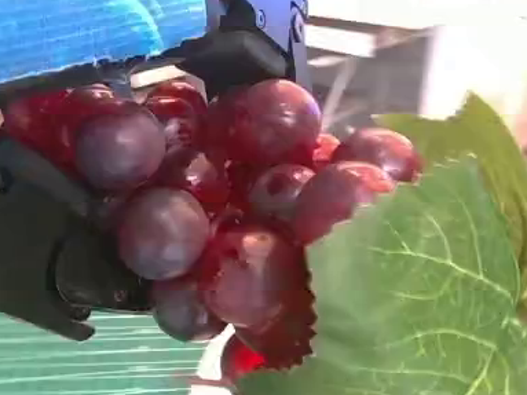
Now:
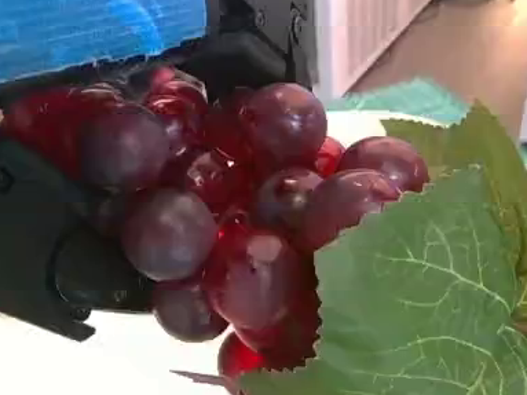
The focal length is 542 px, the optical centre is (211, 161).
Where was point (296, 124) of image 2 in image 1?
moved
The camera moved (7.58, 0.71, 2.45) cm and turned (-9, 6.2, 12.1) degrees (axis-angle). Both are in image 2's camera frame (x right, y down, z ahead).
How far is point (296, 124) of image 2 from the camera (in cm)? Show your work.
Same point in image 1: it moved, so can't triangulate
Depth ≈ 10.2 cm
